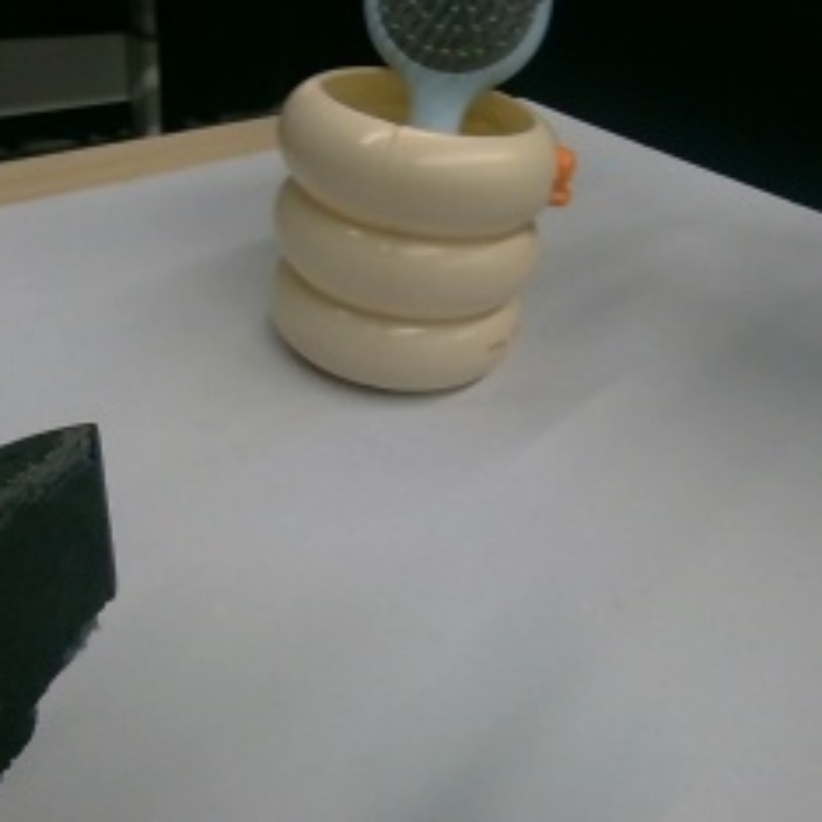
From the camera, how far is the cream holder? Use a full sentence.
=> The range from the camera to the cream holder is 245mm.
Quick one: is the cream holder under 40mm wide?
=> No.
